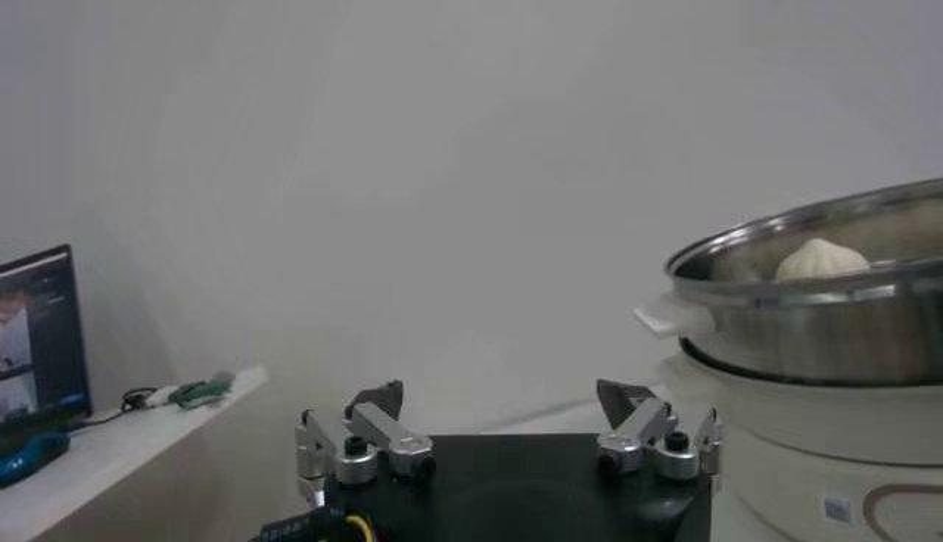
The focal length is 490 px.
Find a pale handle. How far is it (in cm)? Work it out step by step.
Position in the image: (672, 317)
Edges: (637, 317), (709, 313)
Size in pixels = √((709 − 637)² + (317 − 313)²) = 72 px
Real size ≈ 6.1 cm
Distance = focal length × real size ÷ size in pixels = 490 × 6.1 ÷ 72 = 41.5 cm
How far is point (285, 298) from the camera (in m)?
0.767
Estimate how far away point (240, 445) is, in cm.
81.8
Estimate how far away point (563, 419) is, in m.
0.720
